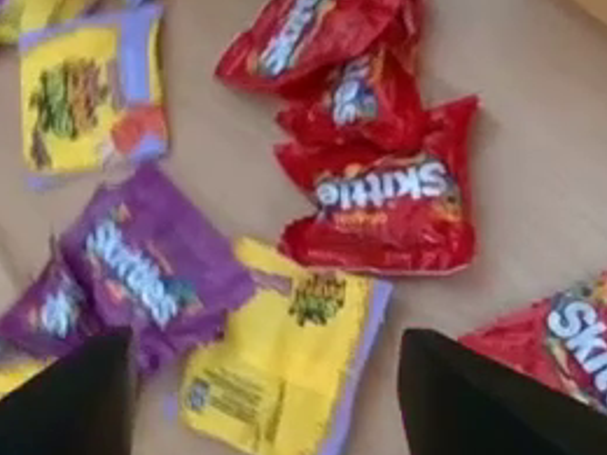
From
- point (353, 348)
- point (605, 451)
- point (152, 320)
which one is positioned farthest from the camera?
point (152, 320)

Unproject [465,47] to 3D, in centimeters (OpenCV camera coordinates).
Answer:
(6.2, -7.1, 30.7)

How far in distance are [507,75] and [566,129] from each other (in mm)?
30

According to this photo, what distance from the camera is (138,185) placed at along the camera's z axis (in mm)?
332

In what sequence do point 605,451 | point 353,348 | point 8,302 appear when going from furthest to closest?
point 8,302
point 353,348
point 605,451

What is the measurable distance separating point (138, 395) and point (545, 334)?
0.527 ft

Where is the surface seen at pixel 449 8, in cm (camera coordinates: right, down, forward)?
(5.7, -8.8, 31.4)

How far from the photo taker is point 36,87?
0.36 meters

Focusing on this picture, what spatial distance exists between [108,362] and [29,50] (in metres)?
0.32

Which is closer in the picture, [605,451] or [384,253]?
[605,451]

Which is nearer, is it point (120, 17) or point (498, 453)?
point (498, 453)

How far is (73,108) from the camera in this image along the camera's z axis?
0.35 metres

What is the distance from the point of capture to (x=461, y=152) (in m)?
0.29

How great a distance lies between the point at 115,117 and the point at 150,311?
101mm

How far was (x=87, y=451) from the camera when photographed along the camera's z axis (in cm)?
7.4

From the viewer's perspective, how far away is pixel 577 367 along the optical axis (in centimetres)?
25.6

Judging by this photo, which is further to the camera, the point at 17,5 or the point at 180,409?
the point at 17,5

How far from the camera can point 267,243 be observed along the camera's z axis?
1.029 ft

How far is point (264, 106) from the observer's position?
0.33 metres

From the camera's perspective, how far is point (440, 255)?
0.903ft

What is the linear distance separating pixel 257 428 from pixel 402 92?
5.41 inches

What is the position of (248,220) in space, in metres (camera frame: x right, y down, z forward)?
(-0.024, -0.003, 0.319)

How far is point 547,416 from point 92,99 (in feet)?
1.02
